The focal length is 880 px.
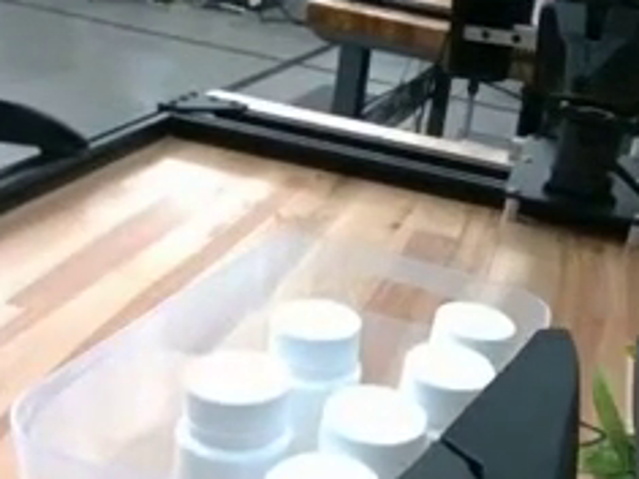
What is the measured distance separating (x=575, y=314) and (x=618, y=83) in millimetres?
159

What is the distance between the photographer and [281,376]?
1.113ft

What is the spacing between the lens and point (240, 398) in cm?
32.1

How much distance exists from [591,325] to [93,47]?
3.951 meters

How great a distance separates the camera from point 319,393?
0.360 m

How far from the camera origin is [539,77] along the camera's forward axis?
54.6 centimetres

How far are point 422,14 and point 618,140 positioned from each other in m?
1.229

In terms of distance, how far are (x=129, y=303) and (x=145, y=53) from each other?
12.659ft

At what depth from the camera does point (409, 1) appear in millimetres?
1919

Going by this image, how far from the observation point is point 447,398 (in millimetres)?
329

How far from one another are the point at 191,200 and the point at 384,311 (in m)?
0.210

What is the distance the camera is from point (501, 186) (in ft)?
2.476

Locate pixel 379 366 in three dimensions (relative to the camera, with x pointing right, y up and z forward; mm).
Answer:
(34, -69, 487)

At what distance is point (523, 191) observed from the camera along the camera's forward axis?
2.380 feet

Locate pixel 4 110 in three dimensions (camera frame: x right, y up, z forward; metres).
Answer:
(-0.213, 0.091, 0.683)

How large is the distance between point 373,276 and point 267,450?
27.8 cm

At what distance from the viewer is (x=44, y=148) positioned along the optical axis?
693mm

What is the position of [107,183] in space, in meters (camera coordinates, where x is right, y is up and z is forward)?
(-0.150, 0.041, 0.702)
